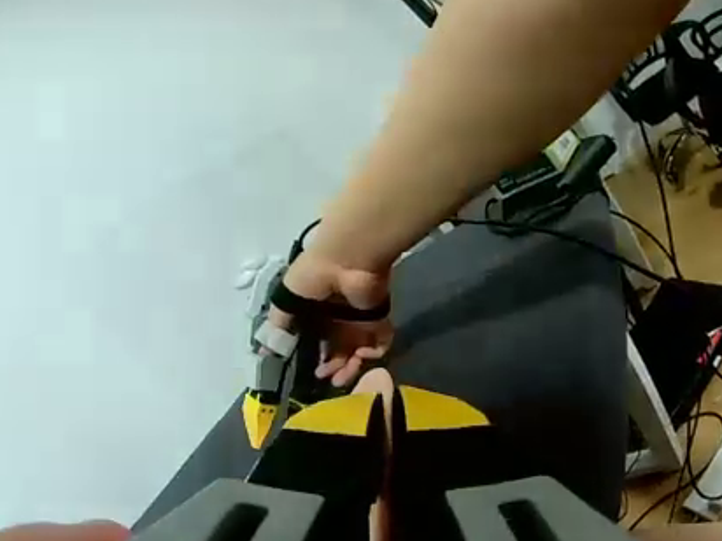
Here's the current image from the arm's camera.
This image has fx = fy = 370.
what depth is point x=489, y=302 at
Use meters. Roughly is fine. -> 0.31 m
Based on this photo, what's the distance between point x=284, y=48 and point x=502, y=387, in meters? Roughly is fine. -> 1.43 m
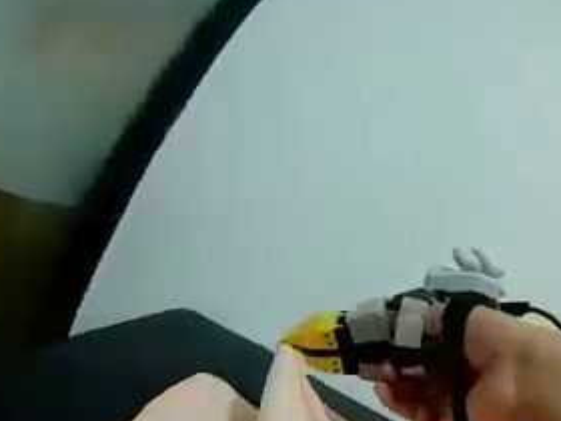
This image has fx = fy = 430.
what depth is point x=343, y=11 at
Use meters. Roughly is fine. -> 0.78 m
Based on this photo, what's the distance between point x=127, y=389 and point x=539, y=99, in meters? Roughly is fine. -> 0.88 m
